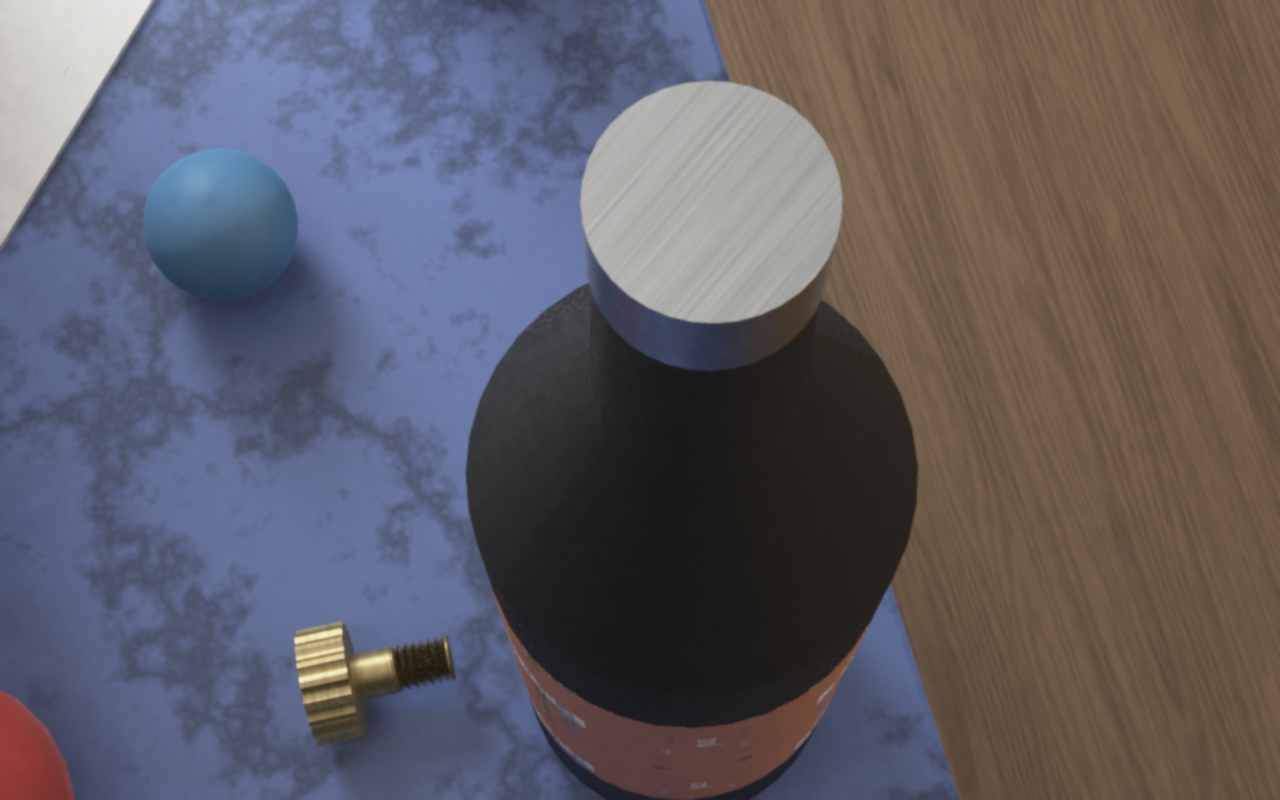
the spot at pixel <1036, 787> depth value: 1261 mm.
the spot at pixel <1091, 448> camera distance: 1326 mm.
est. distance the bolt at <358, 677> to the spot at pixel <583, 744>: 89 mm.
